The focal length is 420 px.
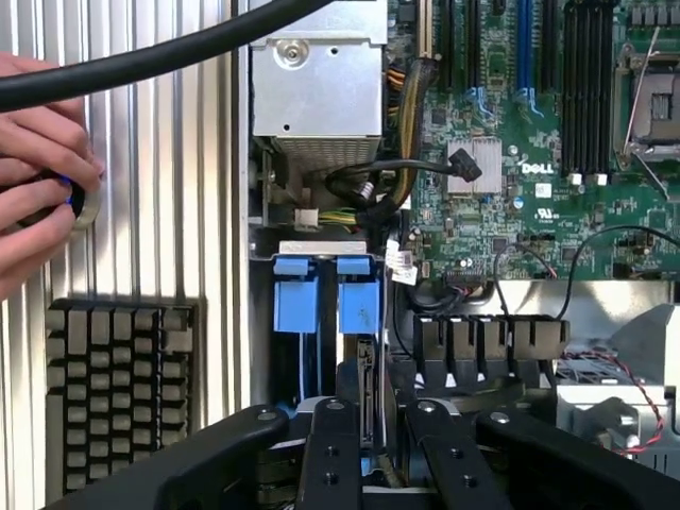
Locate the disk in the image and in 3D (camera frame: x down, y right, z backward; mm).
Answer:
[359,308], at (25, 10, -214)

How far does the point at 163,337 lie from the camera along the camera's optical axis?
35.1 centimetres

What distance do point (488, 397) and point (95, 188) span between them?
348 millimetres

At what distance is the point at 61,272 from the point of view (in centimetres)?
37.8

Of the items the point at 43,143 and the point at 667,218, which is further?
the point at 667,218

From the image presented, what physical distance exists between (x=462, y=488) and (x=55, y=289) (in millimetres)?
415

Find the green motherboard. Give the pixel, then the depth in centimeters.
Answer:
[531,159], 34.8 centimeters

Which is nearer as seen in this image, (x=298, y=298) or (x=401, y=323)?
(x=298, y=298)

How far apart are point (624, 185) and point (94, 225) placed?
46.4 centimetres

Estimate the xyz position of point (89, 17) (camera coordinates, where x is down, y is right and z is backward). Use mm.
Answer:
(-215, -222, -366)

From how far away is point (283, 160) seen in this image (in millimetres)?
239

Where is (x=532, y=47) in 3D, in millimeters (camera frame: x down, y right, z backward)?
(-175, 159, -342)

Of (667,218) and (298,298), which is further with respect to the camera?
(667,218)

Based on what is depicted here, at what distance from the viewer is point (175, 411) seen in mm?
343

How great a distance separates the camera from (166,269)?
0.376 metres

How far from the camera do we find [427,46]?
0.329 m

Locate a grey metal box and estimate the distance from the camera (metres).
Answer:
(318, 75), 0.200 metres

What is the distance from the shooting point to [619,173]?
34.7 centimetres

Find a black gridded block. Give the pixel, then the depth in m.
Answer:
(117, 394), 0.345 m

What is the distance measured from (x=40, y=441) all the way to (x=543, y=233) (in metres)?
0.487

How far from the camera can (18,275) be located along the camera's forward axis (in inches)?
11.86
